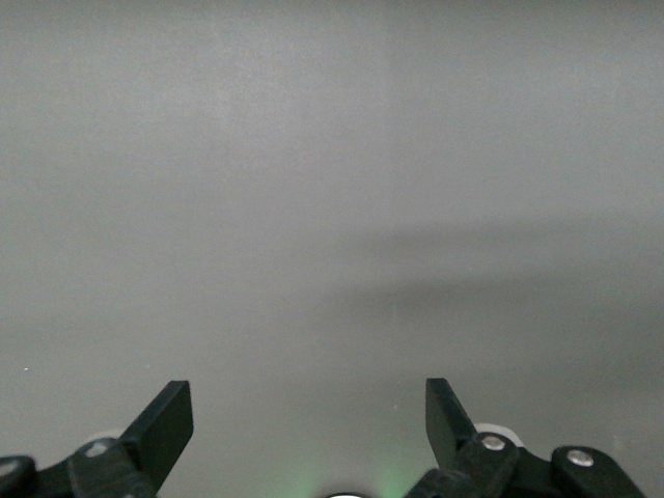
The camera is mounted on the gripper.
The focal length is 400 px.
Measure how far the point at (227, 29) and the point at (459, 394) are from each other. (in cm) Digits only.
61.1
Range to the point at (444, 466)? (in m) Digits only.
0.119
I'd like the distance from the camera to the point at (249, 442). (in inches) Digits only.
25.6
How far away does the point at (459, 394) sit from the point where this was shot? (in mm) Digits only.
626
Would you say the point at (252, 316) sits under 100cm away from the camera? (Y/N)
Y.
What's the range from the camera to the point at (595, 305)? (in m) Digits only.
0.589
